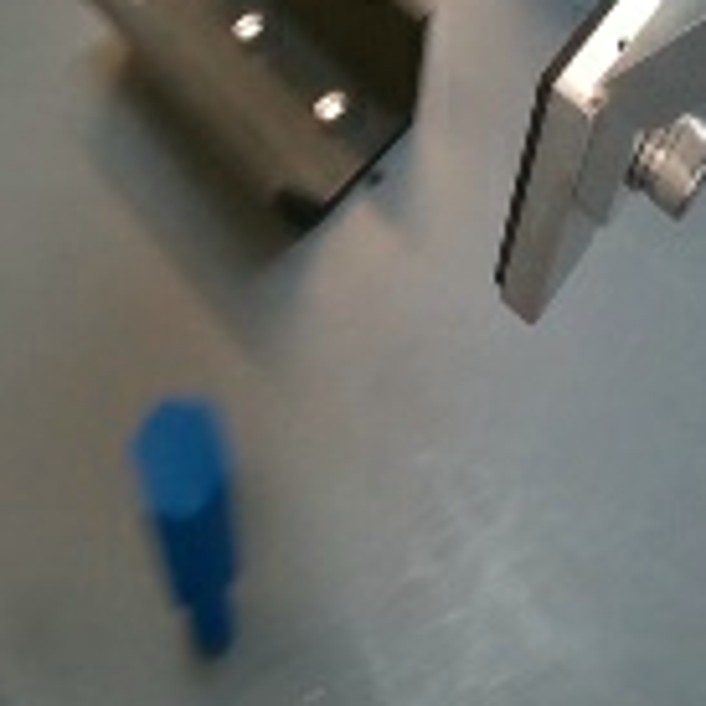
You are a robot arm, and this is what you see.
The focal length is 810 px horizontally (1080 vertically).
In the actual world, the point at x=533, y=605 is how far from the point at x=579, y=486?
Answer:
About 3.7 centimeters
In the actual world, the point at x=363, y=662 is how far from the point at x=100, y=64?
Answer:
About 22.4 centimeters
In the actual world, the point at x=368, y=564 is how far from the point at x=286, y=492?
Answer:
About 3.3 centimeters
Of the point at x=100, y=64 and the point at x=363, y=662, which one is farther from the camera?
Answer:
The point at x=100, y=64
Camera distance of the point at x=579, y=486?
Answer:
About 28.9 centimeters
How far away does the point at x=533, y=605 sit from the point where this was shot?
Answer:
About 27.3 centimeters
